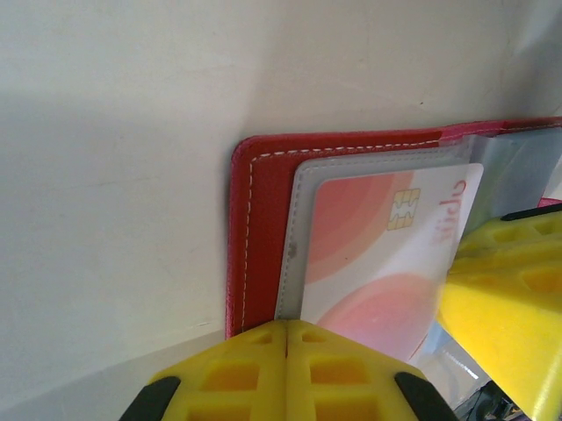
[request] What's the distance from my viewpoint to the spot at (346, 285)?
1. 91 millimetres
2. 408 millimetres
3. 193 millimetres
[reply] 1.
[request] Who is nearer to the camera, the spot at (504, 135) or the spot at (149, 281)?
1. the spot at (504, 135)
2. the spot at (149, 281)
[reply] 2.
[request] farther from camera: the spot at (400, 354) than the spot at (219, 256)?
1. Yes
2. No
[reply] 1.
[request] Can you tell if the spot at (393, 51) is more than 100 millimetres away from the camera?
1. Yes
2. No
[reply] 2.
